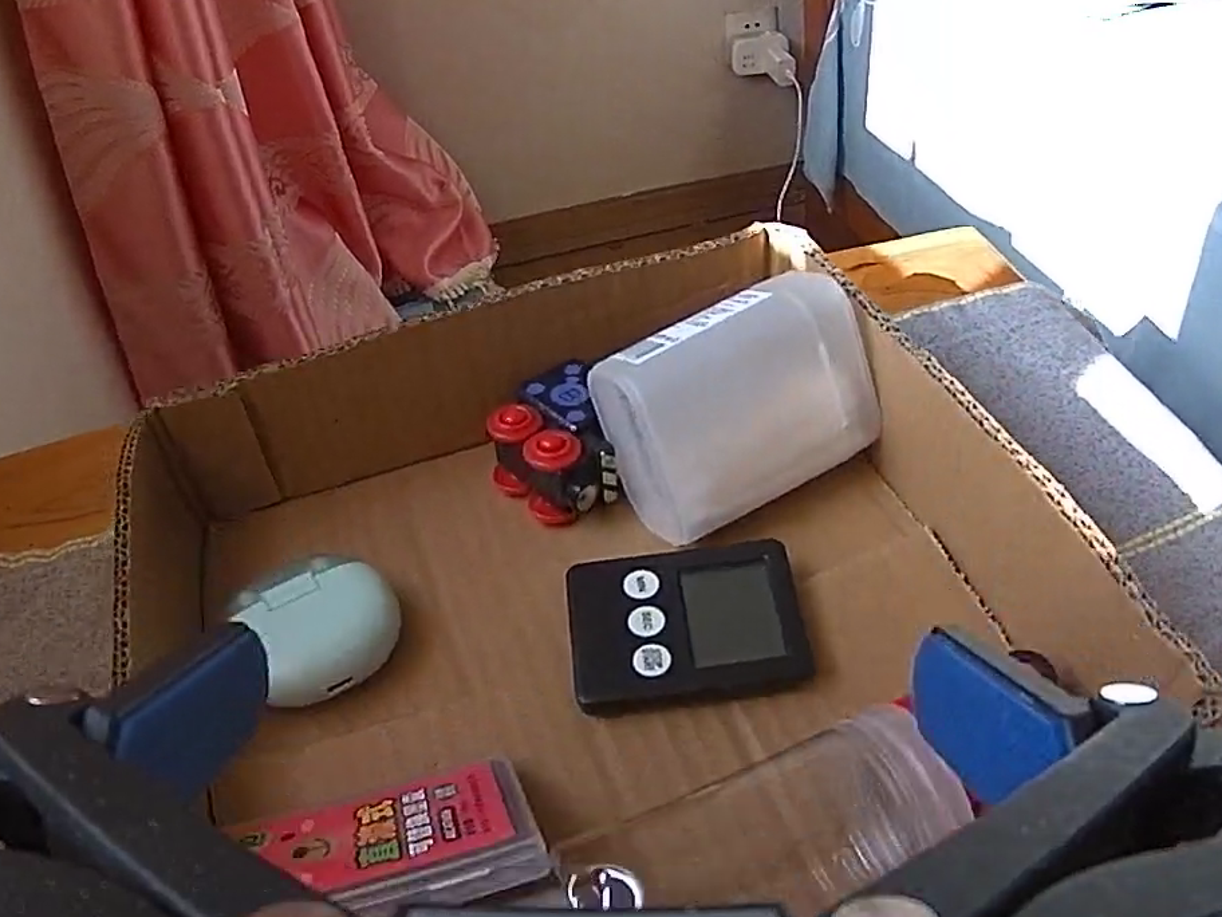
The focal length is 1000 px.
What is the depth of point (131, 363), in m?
0.879
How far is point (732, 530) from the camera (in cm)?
33.7
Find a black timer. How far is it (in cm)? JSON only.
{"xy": [686, 624], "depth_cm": 29.1}
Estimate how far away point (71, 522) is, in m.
0.397
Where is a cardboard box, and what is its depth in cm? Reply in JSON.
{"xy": [351, 448], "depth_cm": 37.0}
